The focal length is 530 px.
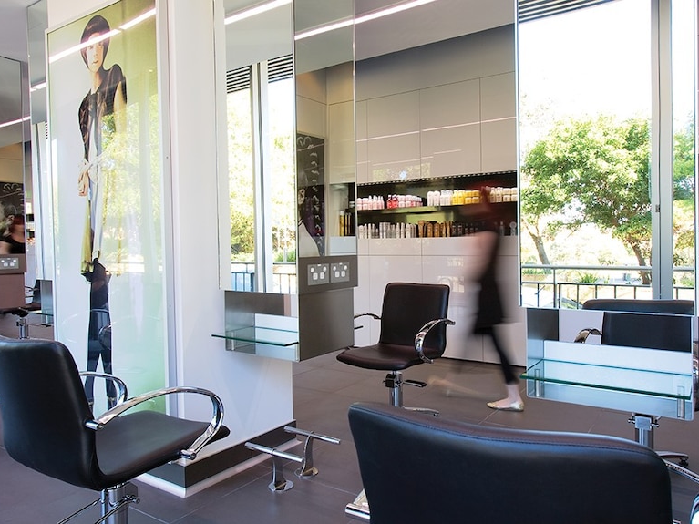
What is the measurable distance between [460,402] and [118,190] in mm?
2885

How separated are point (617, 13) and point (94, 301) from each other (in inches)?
122

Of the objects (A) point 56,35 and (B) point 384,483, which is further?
(A) point 56,35

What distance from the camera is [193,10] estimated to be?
2.62 meters

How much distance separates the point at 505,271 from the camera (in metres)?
5.11

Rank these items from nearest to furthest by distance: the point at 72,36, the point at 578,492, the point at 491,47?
the point at 578,492
the point at 72,36
the point at 491,47

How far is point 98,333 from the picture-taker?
292 cm

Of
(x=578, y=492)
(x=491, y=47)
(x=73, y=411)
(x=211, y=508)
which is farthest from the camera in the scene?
(x=491, y=47)

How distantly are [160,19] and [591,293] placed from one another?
101 inches

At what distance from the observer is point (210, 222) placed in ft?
8.91

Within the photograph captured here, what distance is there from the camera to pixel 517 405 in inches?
153

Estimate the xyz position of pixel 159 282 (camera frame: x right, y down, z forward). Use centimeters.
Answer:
(-94, 10, 260)

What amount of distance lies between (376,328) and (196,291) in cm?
354

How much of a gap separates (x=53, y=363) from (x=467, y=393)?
345 centimetres

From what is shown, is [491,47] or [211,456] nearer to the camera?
[211,456]

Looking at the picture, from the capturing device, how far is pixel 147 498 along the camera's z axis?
99.9 inches

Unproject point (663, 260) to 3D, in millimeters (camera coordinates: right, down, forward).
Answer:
(1571, -9, 2624)

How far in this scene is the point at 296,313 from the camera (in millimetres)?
2576

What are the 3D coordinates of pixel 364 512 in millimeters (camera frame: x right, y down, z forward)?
(45, 725, 1522)

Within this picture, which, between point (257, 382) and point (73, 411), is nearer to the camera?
point (73, 411)

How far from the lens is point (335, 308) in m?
2.79

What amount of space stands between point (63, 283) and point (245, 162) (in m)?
1.31

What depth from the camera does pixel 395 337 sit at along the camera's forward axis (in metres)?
3.67
